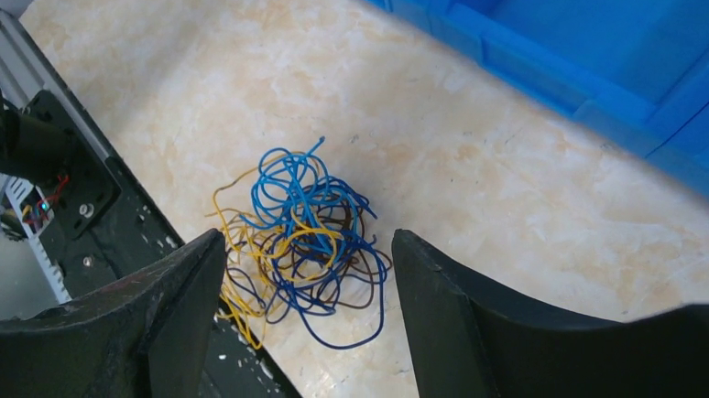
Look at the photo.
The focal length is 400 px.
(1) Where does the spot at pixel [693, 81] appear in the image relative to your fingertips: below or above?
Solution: above
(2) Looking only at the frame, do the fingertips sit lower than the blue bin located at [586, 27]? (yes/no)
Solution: yes
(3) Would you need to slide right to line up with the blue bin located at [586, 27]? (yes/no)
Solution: yes
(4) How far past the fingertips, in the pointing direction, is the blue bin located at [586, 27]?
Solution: 0.175 meters
